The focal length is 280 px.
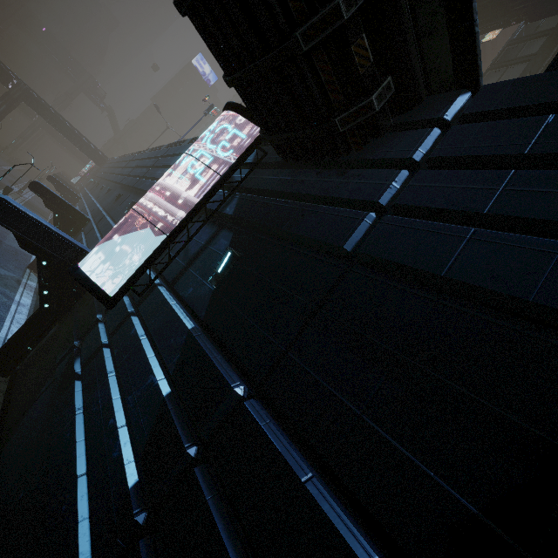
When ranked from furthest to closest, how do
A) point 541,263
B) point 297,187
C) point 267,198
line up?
point 267,198, point 297,187, point 541,263

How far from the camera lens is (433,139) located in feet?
14.6

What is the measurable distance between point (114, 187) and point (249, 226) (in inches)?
911

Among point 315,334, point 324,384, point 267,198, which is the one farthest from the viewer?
point 267,198

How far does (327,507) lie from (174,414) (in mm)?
2569

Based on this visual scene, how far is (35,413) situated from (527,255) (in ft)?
34.1

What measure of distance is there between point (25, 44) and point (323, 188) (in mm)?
115314

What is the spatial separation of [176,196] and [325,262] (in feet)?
23.1

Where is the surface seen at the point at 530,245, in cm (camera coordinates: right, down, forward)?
(243, -32, 270)

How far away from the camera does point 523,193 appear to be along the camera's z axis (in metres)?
3.03

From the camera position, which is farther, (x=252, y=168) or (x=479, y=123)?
(x=252, y=168)

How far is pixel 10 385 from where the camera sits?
9234 millimetres

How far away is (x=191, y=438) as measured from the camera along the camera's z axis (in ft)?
12.2

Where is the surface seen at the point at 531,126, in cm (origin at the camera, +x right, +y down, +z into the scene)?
(314, -189, 347)

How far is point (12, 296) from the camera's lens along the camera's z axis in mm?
14133

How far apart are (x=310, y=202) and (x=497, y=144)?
2.93 metres

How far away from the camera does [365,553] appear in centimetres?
213

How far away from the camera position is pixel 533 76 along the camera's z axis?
3.95m

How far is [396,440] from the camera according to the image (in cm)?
258

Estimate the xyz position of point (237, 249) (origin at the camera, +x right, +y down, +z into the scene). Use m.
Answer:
(-0.92, -0.65, 6.21)

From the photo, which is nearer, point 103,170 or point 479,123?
point 479,123

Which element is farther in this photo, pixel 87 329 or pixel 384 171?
pixel 87 329

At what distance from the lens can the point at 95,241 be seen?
1441cm
